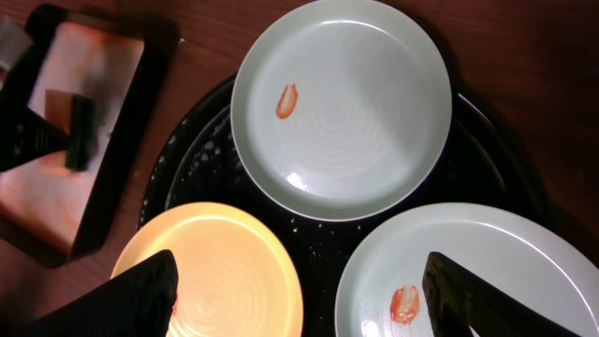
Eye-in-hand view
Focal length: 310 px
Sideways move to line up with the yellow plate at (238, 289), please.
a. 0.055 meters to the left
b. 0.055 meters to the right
a.
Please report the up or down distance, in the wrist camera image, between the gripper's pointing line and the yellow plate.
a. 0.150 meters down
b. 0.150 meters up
a.
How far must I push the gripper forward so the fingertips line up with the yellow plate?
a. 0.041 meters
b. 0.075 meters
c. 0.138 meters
c.
